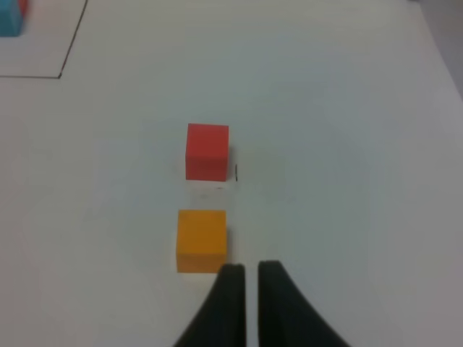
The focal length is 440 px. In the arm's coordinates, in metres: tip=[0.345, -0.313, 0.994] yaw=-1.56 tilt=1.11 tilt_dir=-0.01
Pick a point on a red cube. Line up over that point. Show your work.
Red cube: pixel (206, 155)
Going straight down, the gripper lands: below the picture
Offset right in the picture ~ -0.012 m
Offset up in the picture ~ 0.225 m
Picture right, in the arm's axes = (cos(yaw), sin(yaw)) = (cos(-1.56), sin(-1.56)) = (0.011, -1.000)
Picture up, in the arm's axes = (-sin(yaw), cos(yaw)) = (1.000, 0.011)
Move = offset right * picture right + offset up * picture up = -0.012 * (0.011, -1.000) + 0.225 * (1.000, 0.011) = (0.225, 0.014) m
Goal = tip + move = (0.345, -0.313) + (0.225, 0.014) = (0.570, -0.299) m
Distance to move = sqrt(0.225**2 + 0.014**2) = 0.225 m
Lined up before moving (within 0.02 m)? 0.225 >= 0.02, so no
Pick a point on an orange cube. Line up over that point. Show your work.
Orange cube: pixel (201, 234)
Going straight down, the gripper lands: below the picture
Offset right in the picture ~ -0.014 m
Offset up in the picture ~ 0.142 m
Picture right, in the arm's axes = (cos(yaw), sin(yaw)) = (cos(-1.56), sin(-1.56)) = (0.011, -1.000)
Picture up, in the arm's axes = (-sin(yaw), cos(yaw)) = (1.000, 0.011)
Move = offset right * picture right + offset up * picture up = -0.014 * (0.011, -1.000) + 0.142 * (1.000, 0.011) = (0.142, 0.016) m
Goal = tip + move = (0.345, -0.313) + (0.142, 0.016) = (0.487, -0.297) m
Distance to move = sqrt(0.142**2 + 0.016**2) = 0.143 m
Lined up before moving (within 0.02 m)? 0.143 >= 0.02, so no
